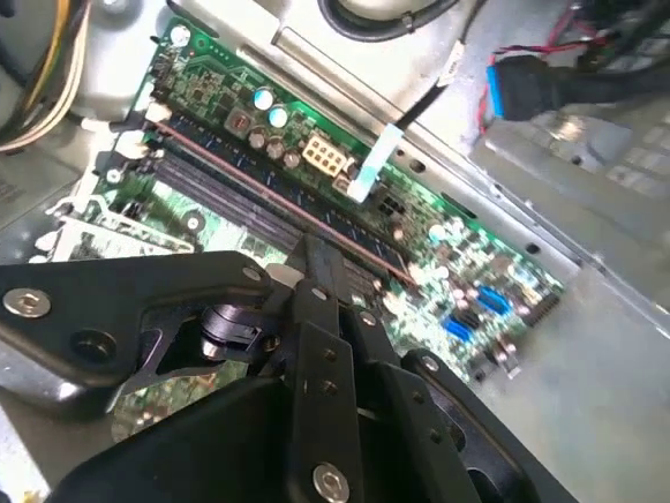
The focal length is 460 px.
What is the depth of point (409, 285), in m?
0.230
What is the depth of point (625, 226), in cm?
12.5
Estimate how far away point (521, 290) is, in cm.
25.3
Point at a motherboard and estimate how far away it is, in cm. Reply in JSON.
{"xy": [233, 166], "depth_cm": 19.3}
